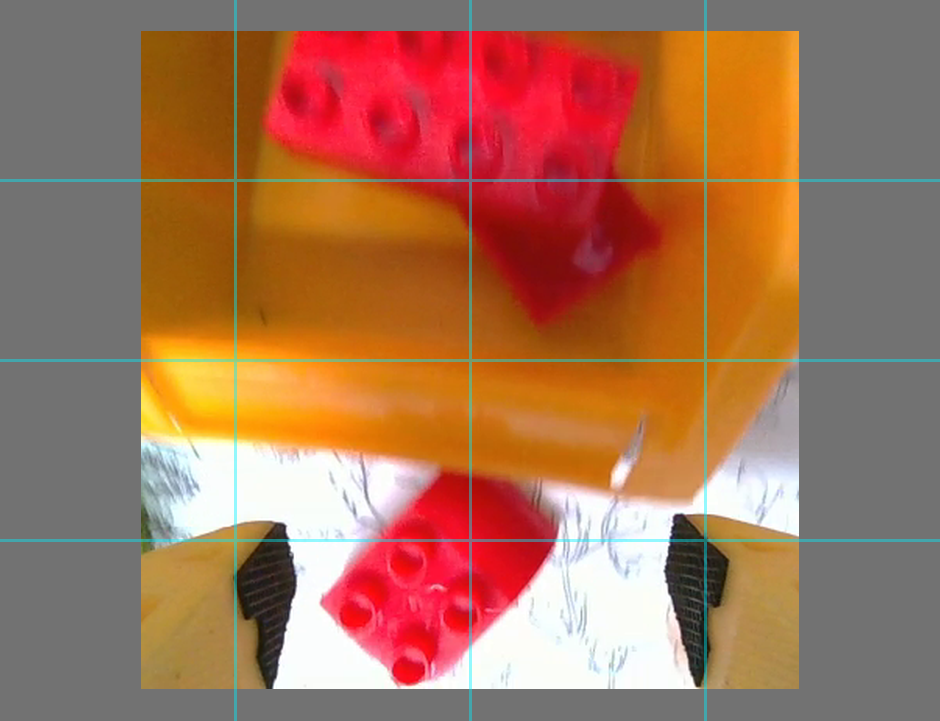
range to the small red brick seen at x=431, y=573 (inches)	5.3
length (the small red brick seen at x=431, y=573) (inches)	2.0
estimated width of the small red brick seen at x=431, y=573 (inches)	1.2
